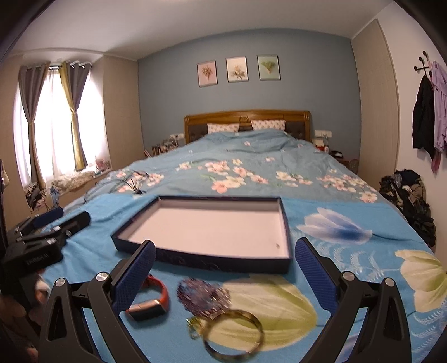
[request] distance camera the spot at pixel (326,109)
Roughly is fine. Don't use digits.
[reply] one hundred eighty-six centimetres
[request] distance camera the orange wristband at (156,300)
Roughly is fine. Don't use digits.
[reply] fifteen centimetres
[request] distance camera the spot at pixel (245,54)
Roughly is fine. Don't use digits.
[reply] one hundred eighty-three centimetres
